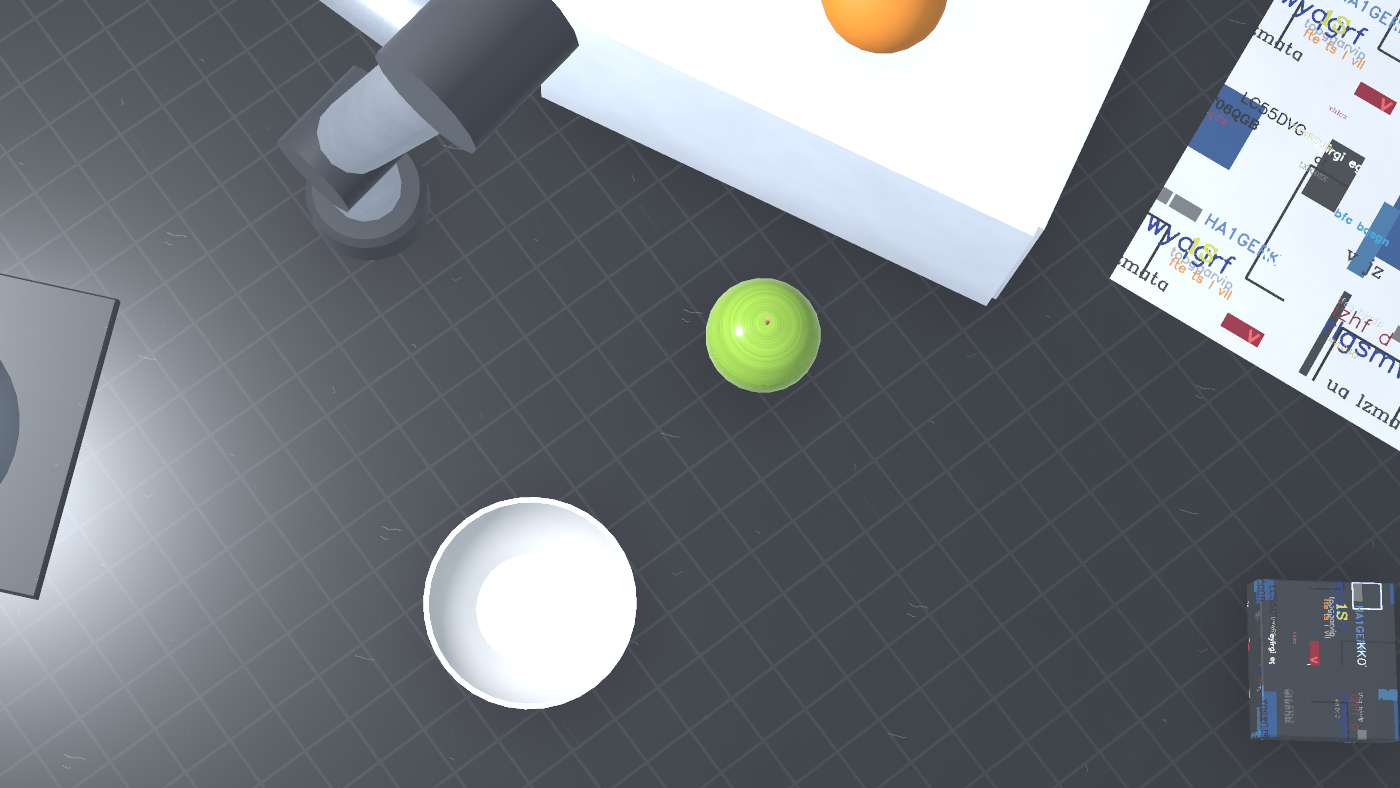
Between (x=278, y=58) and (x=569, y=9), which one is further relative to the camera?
(x=278, y=58)

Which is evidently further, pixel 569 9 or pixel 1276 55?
pixel 1276 55

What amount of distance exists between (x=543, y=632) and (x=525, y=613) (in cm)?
1.5

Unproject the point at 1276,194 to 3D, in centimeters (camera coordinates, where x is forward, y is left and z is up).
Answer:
(140.3, -34.4, 11.9)

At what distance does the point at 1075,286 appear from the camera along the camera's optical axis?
138.6 centimetres

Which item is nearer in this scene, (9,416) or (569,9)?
(9,416)

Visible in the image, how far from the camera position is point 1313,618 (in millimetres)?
1323

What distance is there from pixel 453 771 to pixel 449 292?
275mm

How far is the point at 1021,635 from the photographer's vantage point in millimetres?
1342

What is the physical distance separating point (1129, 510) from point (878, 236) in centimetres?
21.5

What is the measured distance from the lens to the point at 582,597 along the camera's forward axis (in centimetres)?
133.0

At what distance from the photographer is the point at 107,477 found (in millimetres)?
1336

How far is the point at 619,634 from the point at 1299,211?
0.479m

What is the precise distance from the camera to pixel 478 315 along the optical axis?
4.480 feet

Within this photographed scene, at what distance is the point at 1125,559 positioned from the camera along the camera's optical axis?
1354mm

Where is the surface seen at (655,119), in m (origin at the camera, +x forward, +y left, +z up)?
(1.337, 0.025, 0.156)

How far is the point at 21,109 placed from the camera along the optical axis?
1.378 meters

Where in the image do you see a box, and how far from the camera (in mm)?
[1322, 661], 1319 mm
